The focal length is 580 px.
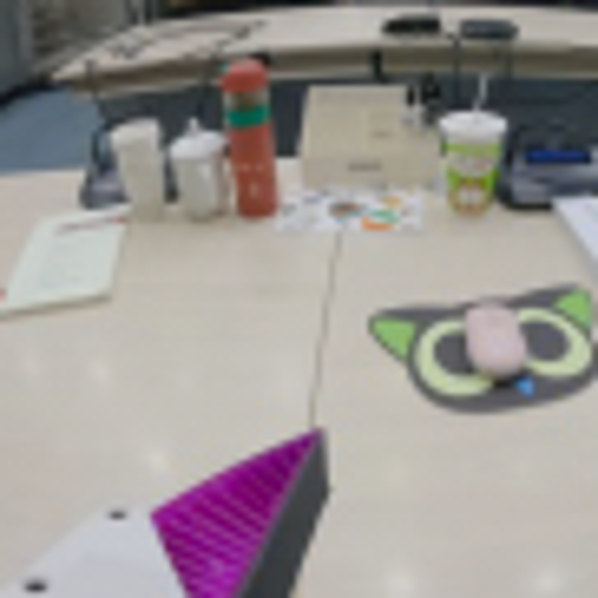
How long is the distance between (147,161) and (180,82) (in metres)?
1.27

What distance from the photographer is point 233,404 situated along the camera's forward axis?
0.56 m

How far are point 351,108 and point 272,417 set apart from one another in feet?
1.91

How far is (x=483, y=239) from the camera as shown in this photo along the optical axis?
733 millimetres

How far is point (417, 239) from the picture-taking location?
75.2 centimetres

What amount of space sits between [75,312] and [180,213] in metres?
0.26

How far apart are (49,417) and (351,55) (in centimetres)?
157.3

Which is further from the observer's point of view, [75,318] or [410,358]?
[75,318]

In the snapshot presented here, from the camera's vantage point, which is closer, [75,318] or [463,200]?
[75,318]

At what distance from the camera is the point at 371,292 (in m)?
0.67

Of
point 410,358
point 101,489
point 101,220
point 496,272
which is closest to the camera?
point 101,489

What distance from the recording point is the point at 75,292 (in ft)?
2.37

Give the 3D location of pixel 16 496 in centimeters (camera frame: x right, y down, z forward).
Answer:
(-28.8, 19.2, 47.6)

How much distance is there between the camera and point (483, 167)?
28.54 inches

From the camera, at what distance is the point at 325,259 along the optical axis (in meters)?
0.74

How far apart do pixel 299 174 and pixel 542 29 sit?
4.766ft

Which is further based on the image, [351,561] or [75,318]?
[75,318]

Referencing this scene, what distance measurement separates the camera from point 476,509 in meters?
0.42

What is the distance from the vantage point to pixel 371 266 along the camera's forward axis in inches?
28.12

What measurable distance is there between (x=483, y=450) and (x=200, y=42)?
197.6 cm

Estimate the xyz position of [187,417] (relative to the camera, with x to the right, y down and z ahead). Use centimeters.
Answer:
(-11.3, 11.4, 54.5)

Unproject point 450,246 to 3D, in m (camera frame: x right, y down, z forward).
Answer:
(0.195, -0.068, 0.728)

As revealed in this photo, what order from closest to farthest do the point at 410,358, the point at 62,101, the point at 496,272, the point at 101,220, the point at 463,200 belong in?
1. the point at 410,358
2. the point at 496,272
3. the point at 463,200
4. the point at 101,220
5. the point at 62,101
